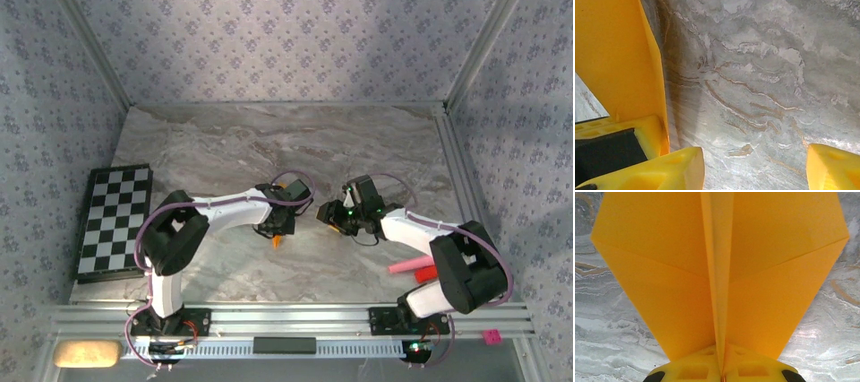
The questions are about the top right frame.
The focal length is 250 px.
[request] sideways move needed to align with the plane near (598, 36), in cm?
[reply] left by 10.7 cm
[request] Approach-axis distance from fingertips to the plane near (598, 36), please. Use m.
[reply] 0.094 m
